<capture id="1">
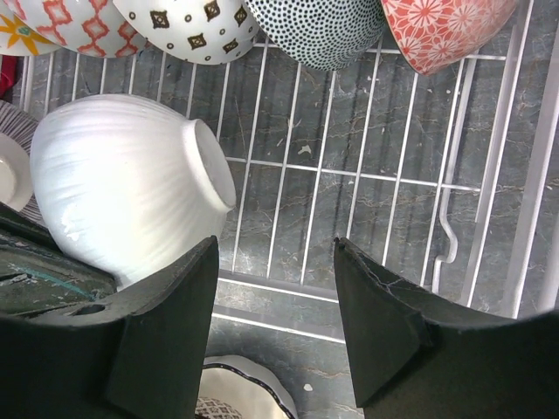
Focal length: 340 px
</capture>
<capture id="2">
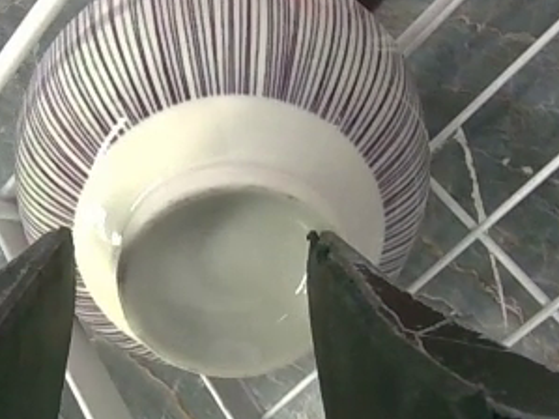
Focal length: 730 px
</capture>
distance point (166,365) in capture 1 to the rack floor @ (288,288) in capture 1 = 0.216 m
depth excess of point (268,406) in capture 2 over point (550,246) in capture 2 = 0.040 m
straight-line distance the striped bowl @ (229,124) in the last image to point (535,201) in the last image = 0.127 m
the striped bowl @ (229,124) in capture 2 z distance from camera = 0.149 m
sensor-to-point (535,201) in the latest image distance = 0.238 m
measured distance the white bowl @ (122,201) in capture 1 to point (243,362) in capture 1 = 0.190 m
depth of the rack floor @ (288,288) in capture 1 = 0.292 m
